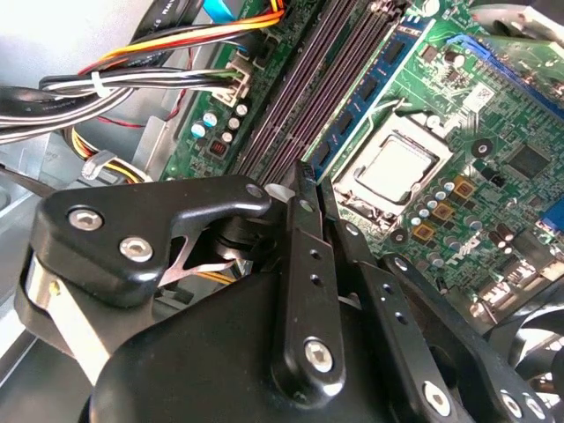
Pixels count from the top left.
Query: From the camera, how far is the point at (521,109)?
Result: 19.1 centimetres
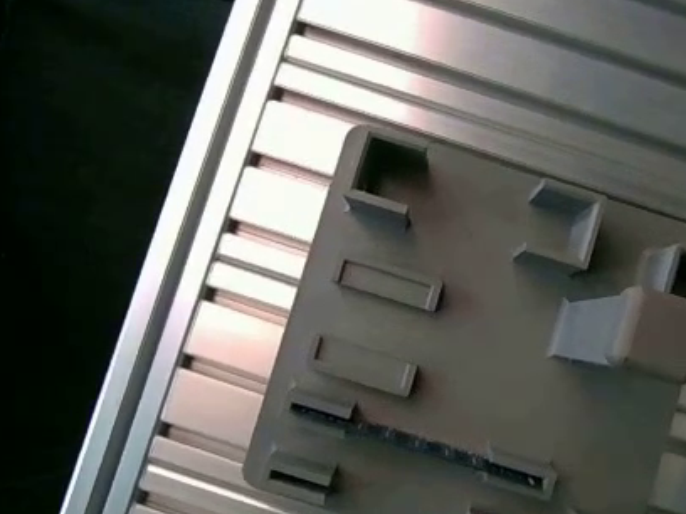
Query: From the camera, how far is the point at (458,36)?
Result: 38.2 centimetres
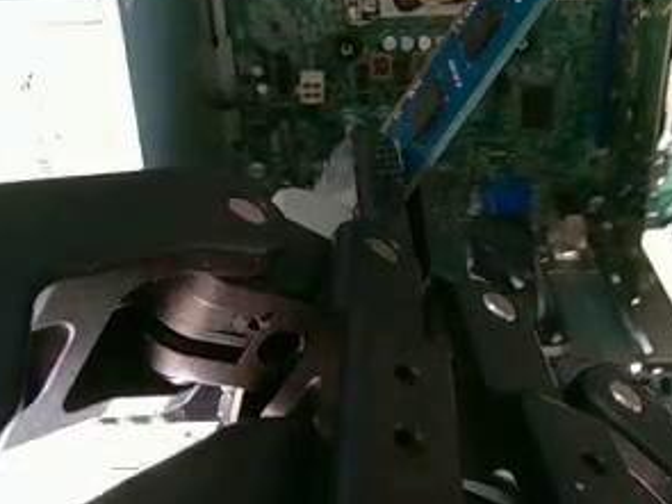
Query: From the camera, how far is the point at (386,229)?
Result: 13.4 centimetres
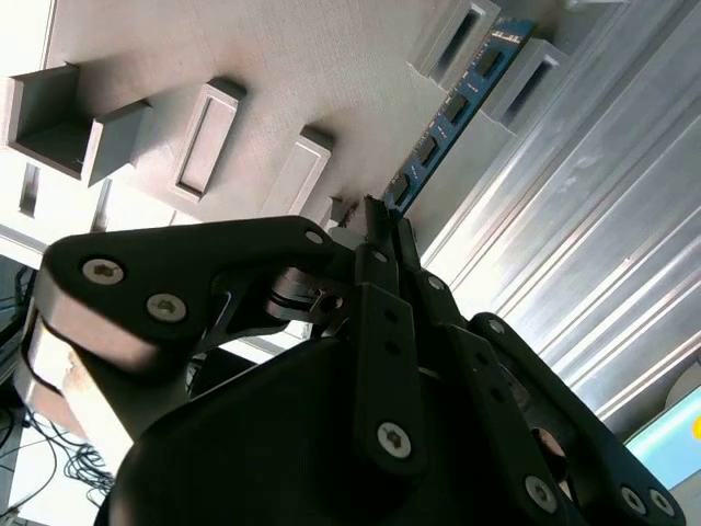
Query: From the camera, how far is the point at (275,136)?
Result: 21.3 centimetres
